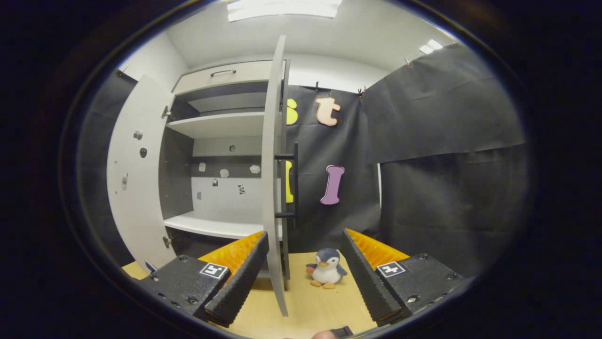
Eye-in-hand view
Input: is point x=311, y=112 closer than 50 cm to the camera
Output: No.
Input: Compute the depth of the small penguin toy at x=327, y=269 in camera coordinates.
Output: ~50.7 cm.
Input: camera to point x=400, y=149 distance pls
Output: ~71.3 cm.
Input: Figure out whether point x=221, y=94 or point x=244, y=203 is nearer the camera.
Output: Point x=221, y=94.
